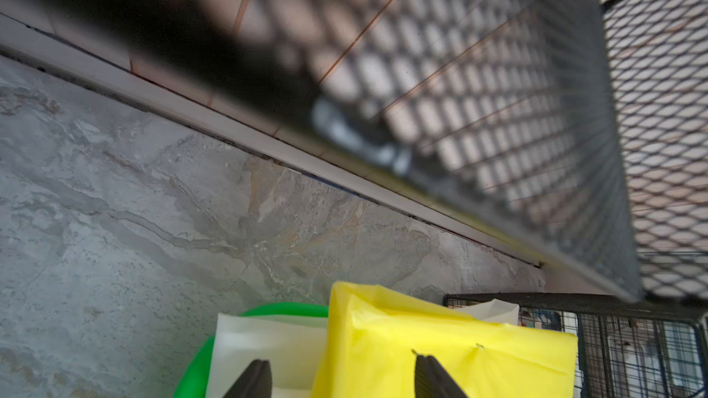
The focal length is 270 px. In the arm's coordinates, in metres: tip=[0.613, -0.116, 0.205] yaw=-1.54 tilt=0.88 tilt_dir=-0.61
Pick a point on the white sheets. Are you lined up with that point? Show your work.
White sheets: at (266, 341)
Where the gripper would land if lowered straight down: (272, 329)
Gap right in the picture ~ -0.004 m
Gap up in the picture ~ -0.006 m
Picture right, in the arm's axes = (cos(yaw), sin(yaw)) = (cos(-1.54), sin(-1.54)) = (0.031, -1.000)
Picture up, in the arm's axes = (-sin(yaw), cos(yaw)) = (1.000, 0.031)
Move = gap right * picture right + gap up * picture up = -0.004 * (0.031, -1.000) + (-0.006) * (1.000, 0.031) = (-0.006, 0.004) m
Goal = tip + move = (0.613, -0.116) + (-0.006, 0.004) = (0.607, -0.112) m
Length of the move = sqrt((-0.006)**2 + 0.004**2) = 0.007 m
Lined up (within 0.02 m)? 0.007 < 0.02, so yes
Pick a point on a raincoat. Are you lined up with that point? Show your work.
Raincoat: at (500, 392)
Where the gripper would land if lowered straight down: (272, 329)
Gap right in the picture ~ 0.163 m
Gap up in the picture ~ -0.055 m
Picture right, in the arm's axes = (cos(yaw), sin(yaw)) = (cos(-1.54), sin(-1.54)) = (0.031, -1.000)
Picture up, in the arm's axes = (-sin(yaw), cos(yaw)) = (1.000, 0.031)
Move = gap right * picture right + gap up * picture up = 0.163 * (0.031, -1.000) + (-0.055) * (1.000, 0.031) = (-0.050, -0.165) m
Goal = tip + move = (0.613, -0.116) + (-0.050, -0.165) = (0.563, -0.281) m
Length of the move = sqrt((-0.050)**2 + (-0.165)**2) = 0.172 m
Lined up (within 0.02 m)? 0.172 >= 0.02, so no
